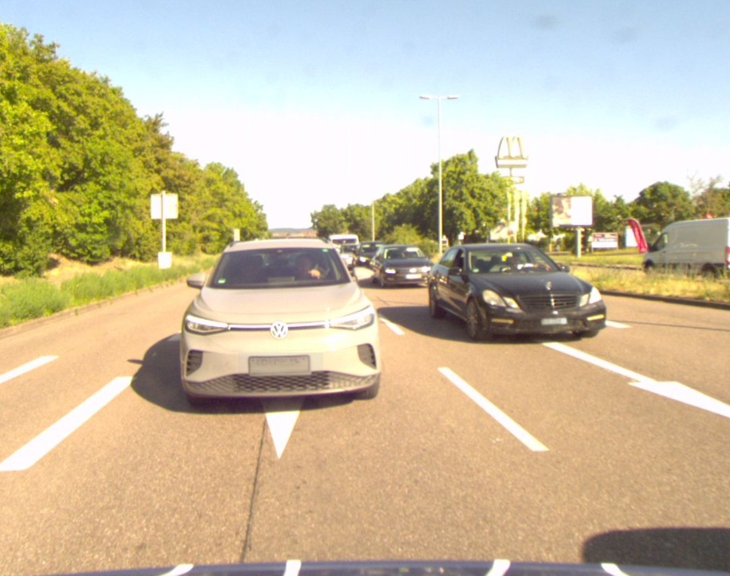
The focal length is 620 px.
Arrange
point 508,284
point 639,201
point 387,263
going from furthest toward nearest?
point 639,201 → point 387,263 → point 508,284

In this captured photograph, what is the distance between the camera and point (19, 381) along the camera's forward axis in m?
7.69

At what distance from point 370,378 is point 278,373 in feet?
2.88

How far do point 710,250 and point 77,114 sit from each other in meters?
27.8

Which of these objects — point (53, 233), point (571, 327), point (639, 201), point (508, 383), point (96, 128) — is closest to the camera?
point (508, 383)

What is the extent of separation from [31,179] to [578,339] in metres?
20.0

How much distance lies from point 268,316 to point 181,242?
52.8 meters

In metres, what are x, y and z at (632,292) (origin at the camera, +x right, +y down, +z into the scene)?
(6.67, 0.08, 16.69)

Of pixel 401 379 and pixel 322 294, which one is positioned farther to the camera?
pixel 401 379

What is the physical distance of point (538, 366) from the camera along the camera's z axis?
8375mm

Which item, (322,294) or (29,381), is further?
(29,381)

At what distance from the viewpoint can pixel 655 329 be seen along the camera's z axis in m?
11.5

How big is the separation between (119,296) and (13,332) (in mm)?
7091

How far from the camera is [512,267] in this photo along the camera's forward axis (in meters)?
11.6

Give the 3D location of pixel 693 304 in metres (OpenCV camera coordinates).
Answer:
(6.95, 0.32, 14.30)

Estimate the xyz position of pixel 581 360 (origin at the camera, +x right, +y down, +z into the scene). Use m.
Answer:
(2.82, 0.96, 8.74)

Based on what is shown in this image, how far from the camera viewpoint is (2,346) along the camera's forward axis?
10.6 m

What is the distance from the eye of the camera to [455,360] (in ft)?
28.5

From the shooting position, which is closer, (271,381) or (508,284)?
(271,381)

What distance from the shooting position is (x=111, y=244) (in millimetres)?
32926

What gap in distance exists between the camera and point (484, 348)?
32.0 ft

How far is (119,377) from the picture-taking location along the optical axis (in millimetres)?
7865

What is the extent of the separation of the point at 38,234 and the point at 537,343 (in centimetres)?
1903
